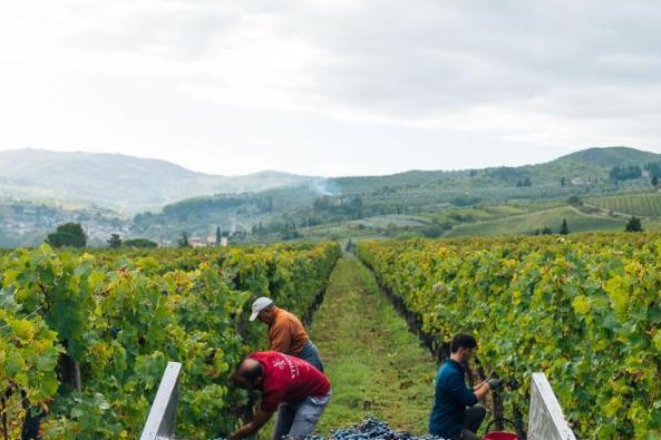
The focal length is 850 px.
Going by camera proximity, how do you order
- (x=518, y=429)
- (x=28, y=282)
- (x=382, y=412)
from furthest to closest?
(x=382, y=412) → (x=518, y=429) → (x=28, y=282)

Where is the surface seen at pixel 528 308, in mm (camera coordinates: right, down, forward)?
(2599, 1150, 10823)

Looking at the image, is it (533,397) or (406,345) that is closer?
(533,397)

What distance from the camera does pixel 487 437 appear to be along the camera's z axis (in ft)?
19.8

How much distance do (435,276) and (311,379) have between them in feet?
37.1

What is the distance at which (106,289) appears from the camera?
300 inches

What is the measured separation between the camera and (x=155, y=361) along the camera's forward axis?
731cm

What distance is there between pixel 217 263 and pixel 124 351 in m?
8.31

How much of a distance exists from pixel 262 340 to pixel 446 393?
6488mm

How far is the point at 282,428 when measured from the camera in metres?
7.50

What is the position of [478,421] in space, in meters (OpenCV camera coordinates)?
(1.26, 1.72, 7.02)

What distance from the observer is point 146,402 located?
7029 mm

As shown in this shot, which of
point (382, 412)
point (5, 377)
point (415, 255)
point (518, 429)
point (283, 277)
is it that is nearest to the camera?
point (5, 377)

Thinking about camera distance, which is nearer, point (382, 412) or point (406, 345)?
point (382, 412)

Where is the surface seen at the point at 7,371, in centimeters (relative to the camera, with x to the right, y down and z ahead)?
(-169, 82, 479)

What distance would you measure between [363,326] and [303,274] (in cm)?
242

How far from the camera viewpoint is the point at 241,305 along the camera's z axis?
1193cm

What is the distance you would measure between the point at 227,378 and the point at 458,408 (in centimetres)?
407

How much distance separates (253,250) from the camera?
78.3 feet

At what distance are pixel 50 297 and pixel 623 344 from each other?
460 cm

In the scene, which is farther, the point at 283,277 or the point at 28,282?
the point at 283,277

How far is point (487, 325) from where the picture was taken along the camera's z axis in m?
12.6

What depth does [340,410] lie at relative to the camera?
12.6 m
